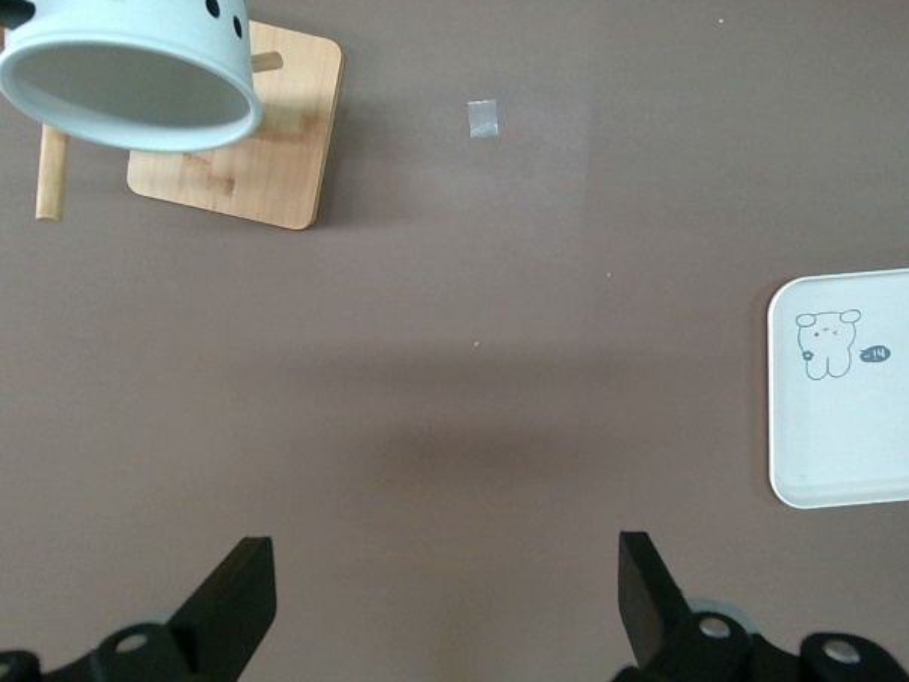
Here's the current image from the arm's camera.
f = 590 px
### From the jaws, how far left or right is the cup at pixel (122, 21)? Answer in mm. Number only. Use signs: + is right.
-122

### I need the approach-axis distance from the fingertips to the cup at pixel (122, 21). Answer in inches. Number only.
2.4

